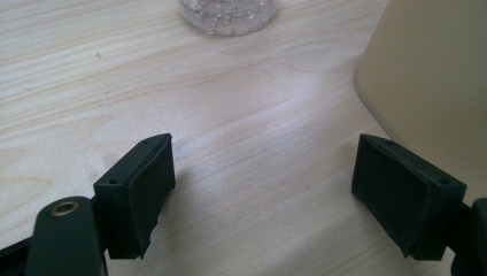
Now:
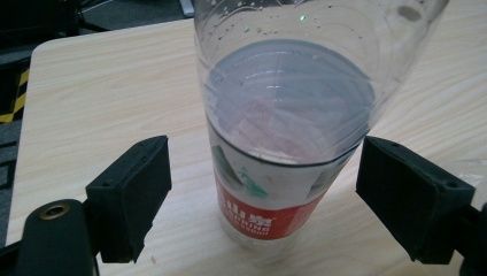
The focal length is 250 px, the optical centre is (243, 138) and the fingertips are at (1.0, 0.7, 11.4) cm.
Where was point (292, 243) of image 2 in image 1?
[269, 32]
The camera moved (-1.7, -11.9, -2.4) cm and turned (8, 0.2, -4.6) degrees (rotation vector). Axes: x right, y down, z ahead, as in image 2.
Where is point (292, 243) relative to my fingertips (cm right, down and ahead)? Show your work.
Same point in image 1: (269, 32)
Lens distortion: small
Without the rotation = (269, 32) rotated by (-8, -0.2, 4.6) degrees = (274, 73)
Shift in y = 73 − 243 = -170 px
Pixels from centre = 73 − 138 = -65 px
Depth = (focal length × move down − pixels from centre × move ahead) / shift = (250 × (-11.9) − (-65) × (-2.4)) / (-170) = (-2975 − 156) / (-170) = -3131 / (-170) = 18.4 cm
Right of the camera = (x − centre x) × depth / focal length = (292 − 243) × 18.4 / 250 = 3.6 cm
Down from the camera = (y − centre y) × depth / focal length = (243 − 138) × 18.4 / 250 = 7.7 cm
From the fingertips = (right, down, depth) − fingertips = (3.6, 7.7, 18.4) − (1.0, 0.7, 11.4) = (2.6, 7.0, 7.0) cm
Between the fingers? no
